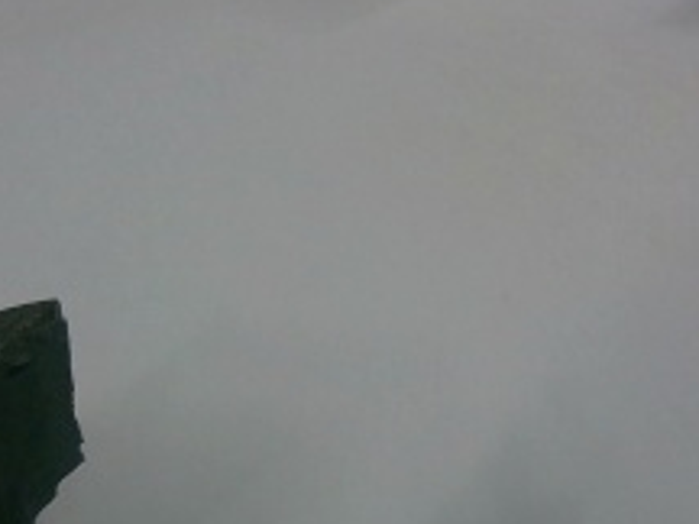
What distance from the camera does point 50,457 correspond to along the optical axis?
80 millimetres

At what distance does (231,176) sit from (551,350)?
112 millimetres

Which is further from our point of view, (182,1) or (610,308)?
(182,1)

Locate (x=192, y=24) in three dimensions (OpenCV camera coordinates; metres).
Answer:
(-0.064, -0.097, 0.293)

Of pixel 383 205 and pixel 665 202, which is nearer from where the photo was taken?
pixel 383 205

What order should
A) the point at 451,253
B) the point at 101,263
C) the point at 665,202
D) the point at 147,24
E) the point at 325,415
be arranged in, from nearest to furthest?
the point at 325,415 → the point at 101,263 → the point at 451,253 → the point at 665,202 → the point at 147,24

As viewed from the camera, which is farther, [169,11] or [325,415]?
[169,11]

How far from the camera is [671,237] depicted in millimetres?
238

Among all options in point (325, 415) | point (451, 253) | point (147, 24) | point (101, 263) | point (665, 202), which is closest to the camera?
point (325, 415)

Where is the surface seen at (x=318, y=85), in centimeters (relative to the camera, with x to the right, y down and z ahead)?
(-1.2, -6.7, 27.4)

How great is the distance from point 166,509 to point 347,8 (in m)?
0.25

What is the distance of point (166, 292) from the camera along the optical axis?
188 millimetres

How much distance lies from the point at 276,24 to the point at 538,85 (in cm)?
11.4

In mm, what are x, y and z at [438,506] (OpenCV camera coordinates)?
(20, 55, 155)

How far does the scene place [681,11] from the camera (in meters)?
0.38

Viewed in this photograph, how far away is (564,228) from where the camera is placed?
0.23 m

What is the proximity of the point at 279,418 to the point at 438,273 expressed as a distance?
7.0cm

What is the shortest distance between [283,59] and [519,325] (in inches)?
5.88

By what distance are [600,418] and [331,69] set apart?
0.565 feet

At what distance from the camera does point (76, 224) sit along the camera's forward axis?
0.20 meters

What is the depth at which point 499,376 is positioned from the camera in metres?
0.18

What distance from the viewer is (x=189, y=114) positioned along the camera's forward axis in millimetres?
248

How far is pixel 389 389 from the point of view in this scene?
176mm
